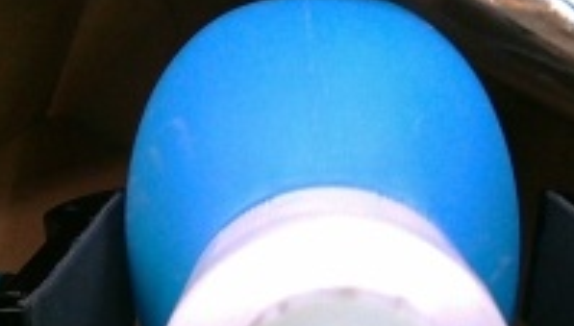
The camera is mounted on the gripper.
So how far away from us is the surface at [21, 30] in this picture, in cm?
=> Close to 16.8 cm.
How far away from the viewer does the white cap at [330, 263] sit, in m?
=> Looks like 0.043 m.
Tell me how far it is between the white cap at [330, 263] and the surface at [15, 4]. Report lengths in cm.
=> ~14.1 cm
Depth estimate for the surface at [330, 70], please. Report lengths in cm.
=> Close to 6.5 cm.
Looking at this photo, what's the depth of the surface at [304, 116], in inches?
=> The camera is 2.4 in from the surface at [304, 116].
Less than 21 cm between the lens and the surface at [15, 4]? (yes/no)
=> yes
